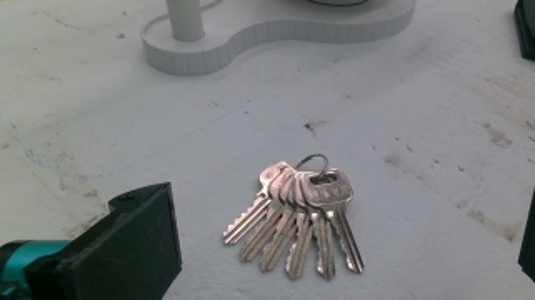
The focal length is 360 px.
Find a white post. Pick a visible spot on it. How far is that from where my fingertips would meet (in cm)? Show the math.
Where the fingertips would meet: at (347, 215), depth ≈ 11.4 cm
White post: at (190, 29), depth ≈ 22.7 cm
Ahead = object depth − fingertip depth = 22.7 − 11.4 = 11.3 cm
Right of the fingertips ≈ -8.9 cm
Down from the fingertips ≈ -11.0 cm
Total distance = √(ahead² + right² + down²) = √(11.3² + (-8.9)² + (-11.0)²) = 18.1 cm
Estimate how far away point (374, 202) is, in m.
0.178
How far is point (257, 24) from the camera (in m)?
0.254
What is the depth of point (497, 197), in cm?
19.0
